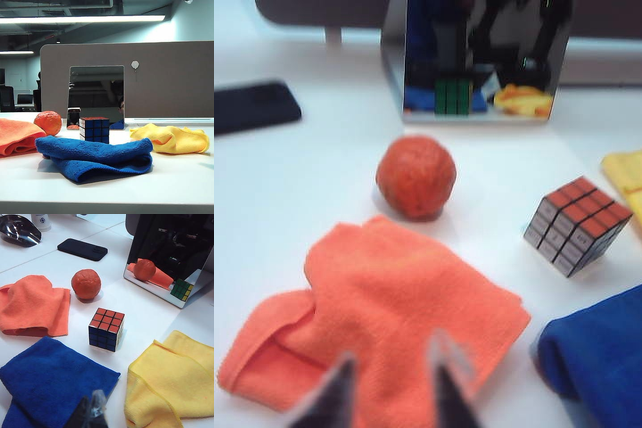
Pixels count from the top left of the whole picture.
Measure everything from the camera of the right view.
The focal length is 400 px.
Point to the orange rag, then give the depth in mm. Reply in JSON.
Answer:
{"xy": [382, 312], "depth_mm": 262}

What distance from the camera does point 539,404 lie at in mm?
283

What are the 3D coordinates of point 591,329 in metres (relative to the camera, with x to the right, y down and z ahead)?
(0.125, 0.089, 0.310)

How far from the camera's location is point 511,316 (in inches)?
10.99

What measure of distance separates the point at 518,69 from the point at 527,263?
0.252 m

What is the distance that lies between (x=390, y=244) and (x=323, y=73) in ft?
1.110

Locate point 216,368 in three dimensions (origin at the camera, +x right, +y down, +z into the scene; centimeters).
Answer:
(-14.0, 10.3, 27.1)

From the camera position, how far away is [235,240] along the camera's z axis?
13.48 inches

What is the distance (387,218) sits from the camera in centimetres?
38.3

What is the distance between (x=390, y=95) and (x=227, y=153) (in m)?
0.215

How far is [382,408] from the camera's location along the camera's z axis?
0.244 meters

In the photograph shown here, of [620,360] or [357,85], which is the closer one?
[620,360]

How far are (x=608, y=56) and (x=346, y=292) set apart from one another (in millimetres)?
666

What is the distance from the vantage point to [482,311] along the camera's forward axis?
0.918ft

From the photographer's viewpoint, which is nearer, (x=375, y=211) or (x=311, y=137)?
(x=375, y=211)

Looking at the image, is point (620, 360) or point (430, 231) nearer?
point (620, 360)

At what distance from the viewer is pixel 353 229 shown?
0.982 feet

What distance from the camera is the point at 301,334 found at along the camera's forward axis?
10.32 inches
